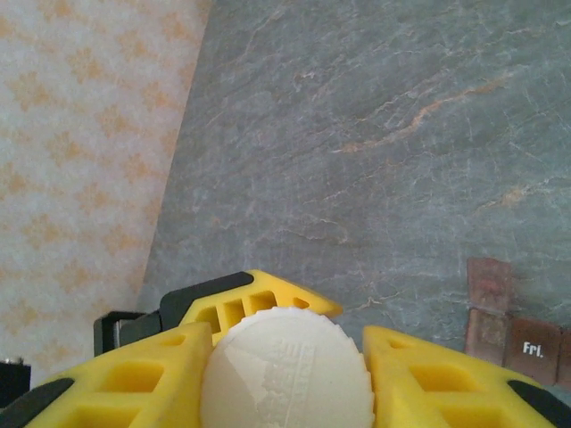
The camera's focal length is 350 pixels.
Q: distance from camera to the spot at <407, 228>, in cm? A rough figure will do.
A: 32cm, roughly.
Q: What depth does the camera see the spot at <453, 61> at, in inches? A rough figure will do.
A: The camera is 13in from the spot at <453, 61>.
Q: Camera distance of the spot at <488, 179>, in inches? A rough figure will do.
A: Roughly 11in.
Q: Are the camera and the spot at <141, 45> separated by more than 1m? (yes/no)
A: no
